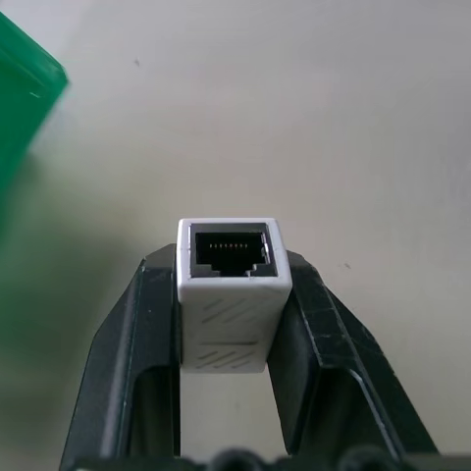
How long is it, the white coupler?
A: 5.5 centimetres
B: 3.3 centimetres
B

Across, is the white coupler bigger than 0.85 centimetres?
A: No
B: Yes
B

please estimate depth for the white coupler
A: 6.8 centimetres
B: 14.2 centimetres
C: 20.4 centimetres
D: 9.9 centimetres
A

